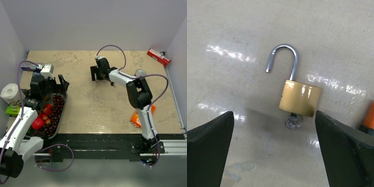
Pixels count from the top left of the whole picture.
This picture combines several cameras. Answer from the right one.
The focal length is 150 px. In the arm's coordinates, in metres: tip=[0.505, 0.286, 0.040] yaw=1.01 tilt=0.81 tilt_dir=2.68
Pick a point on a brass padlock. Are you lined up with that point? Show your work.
Brass padlock: pixel (299, 97)
Where the gripper would land if lowered vertically: (275, 111)
Error right in the picture: about 0.025 m
Error up in the picture: about 0.017 m
Picture right, in the arm's axes = (cos(yaw), sin(yaw)) = (cos(1.01), sin(1.01)) = (0.532, 0.847)
Picture up, in the arm's axes = (-sin(yaw), cos(yaw)) = (-0.847, 0.532)
Move = error right * picture right + error up * picture up = 0.025 * (0.532, 0.847) + 0.017 * (-0.847, 0.532) = (-0.001, 0.030) m
Target = tip + move = (0.505, 0.286) + (-0.001, 0.030) = (0.504, 0.316) m
Length of the move = sqrt((-0.001)^2 + 0.030^2) = 0.030 m
Lined up (within 0.02 m)? 0.030 >= 0.02, so no
